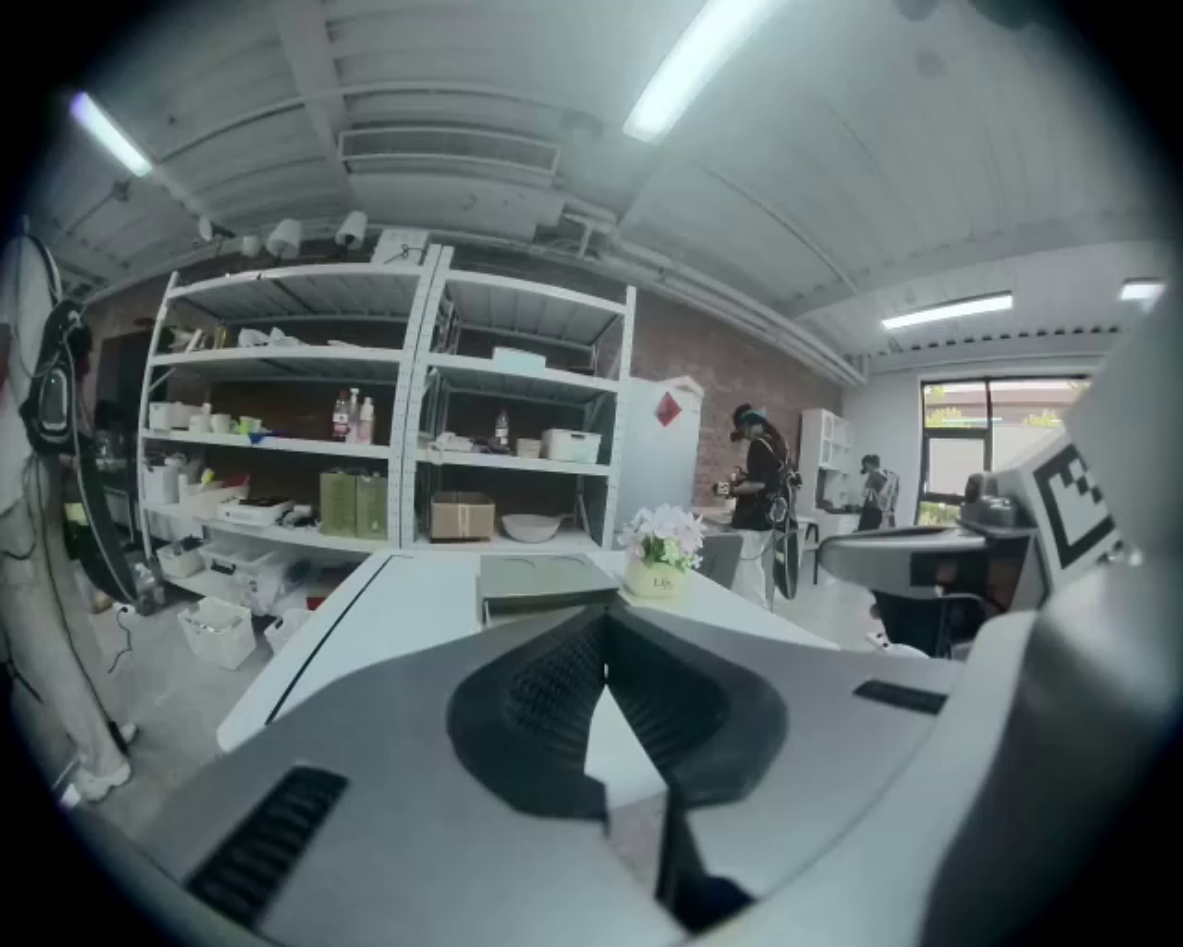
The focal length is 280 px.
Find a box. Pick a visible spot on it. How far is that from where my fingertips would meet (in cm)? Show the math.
Where the fingertips would meet: pixel (613, 601), depth ≈ 11.0 cm
Box: pixel (457, 515), depth ≈ 114.3 cm
Ahead = object depth - fingertip depth = 114.3 - 11.0 = 103.3 cm
Right of the fingertips ≈ -60.5 cm
Down from the fingertips ≈ 13.1 cm
Straight-line distance = √(ahead² + right² + down²) = √(103.3² + (-60.5)² + 13.1²) = 120.4 cm
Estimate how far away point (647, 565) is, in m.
0.524
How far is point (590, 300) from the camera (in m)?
1.242
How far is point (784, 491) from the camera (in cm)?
139.5
